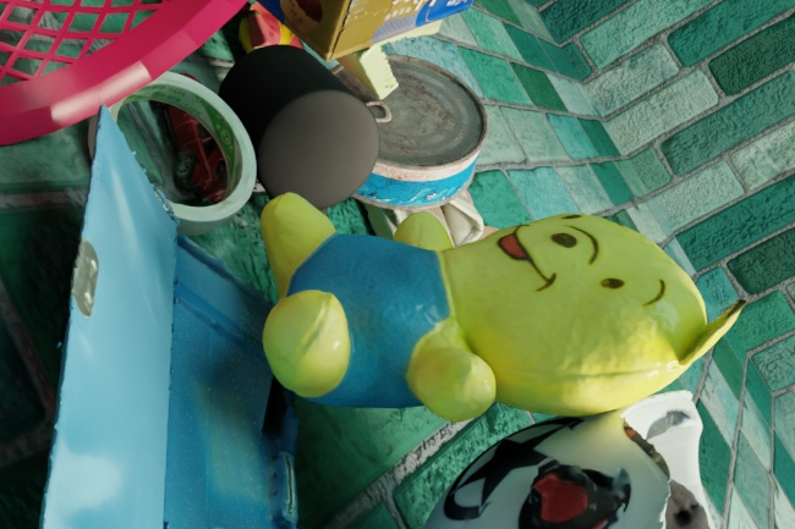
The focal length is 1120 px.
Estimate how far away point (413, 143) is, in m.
0.82
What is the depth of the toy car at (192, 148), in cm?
66.0
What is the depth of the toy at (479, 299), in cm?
54.2
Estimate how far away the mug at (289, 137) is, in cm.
70.0
